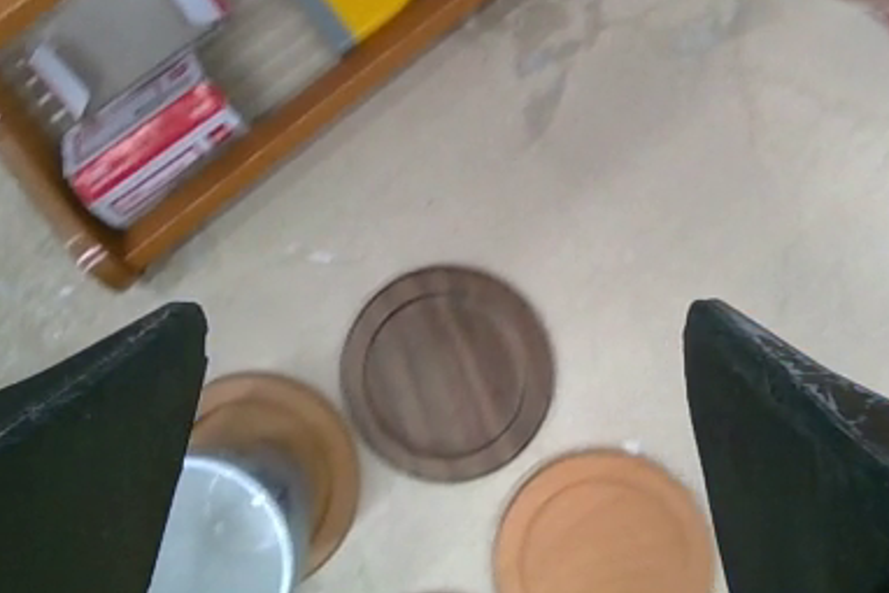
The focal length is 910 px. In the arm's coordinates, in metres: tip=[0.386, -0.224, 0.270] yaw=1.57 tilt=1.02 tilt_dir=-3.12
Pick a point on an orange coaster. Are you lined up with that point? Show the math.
Orange coaster: pixel (603, 554)
Where the gripper would land, going straight down: (487, 334)
Gap right in the picture ≈ 0.048 m
Gap up in the picture ≈ -0.091 m
Picture right, in the arm's axes = (cos(yaw), sin(yaw)) = (cos(1.57), sin(1.57)) = (0.001, 1.000)
Picture up, in the arm's axes = (-sin(yaw), cos(yaw)) = (-1.000, 0.001)
Move = gap right × picture right + gap up × picture up = 0.048 × (0.001, 1.000) + (-0.091) × (-1.000, 0.001) = (0.091, 0.048) m
Goal = tip + move = (0.386, -0.224) + (0.091, 0.048) = (0.477, -0.176) m
Length of the move = √(0.091² + 0.048²) = 0.103 m
Lined up (within 0.02 m)? 0.103 ≥ 0.02, so no
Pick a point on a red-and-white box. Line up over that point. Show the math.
Red-and-white box: pixel (126, 154)
Where the gripper would land, going straight down: (487, 334)
Gap right in the picture ≈ -0.144 m
Gap up in the picture ≈ 0.071 m
Picture right, in the arm's axes = (cos(yaw), sin(yaw)) = (cos(1.57), sin(1.57)) = (0.001, 1.000)
Picture up, in the arm's axes = (-sin(yaw), cos(yaw)) = (-1.000, 0.001)
Move = gap right × picture right + gap up × picture up = -0.144 × (0.001, 1.000) + 0.071 × (-1.000, 0.001) = (-0.071, -0.144) m
Goal = tip + move = (0.386, -0.224) + (-0.071, -0.144) = (0.315, -0.368) m
Length of the move = √((-0.071)² + (-0.144)²) = 0.161 m
Lined up before moving (within 0.02 m)? 0.161 ≥ 0.02, so no
